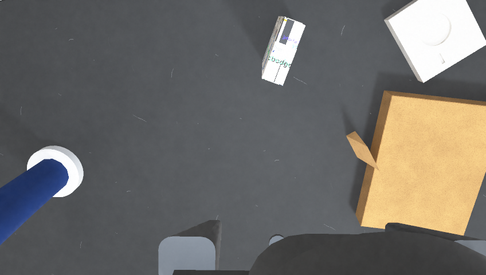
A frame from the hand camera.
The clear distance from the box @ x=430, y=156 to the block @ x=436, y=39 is 20 millimetres.
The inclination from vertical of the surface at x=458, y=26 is 90°.
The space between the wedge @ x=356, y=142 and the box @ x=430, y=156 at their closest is 5 millimetres.
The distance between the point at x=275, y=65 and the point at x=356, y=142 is 226 millimetres.
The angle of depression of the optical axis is 71°.
